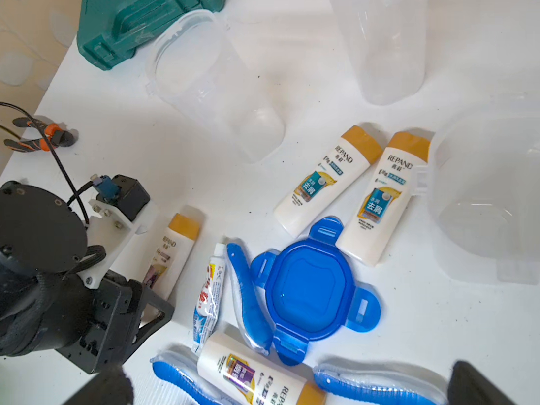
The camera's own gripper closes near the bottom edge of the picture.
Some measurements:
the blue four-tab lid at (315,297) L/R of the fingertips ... Right.
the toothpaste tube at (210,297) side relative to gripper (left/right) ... Left.
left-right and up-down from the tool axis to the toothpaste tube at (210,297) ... Left by 7.7 cm, down by 15.5 cm.
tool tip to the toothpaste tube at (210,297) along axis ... 19.9 cm.
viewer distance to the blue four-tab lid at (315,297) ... 30.7 cm.
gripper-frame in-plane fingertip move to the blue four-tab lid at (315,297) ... Right by 2.9 cm, down by 13.0 cm.
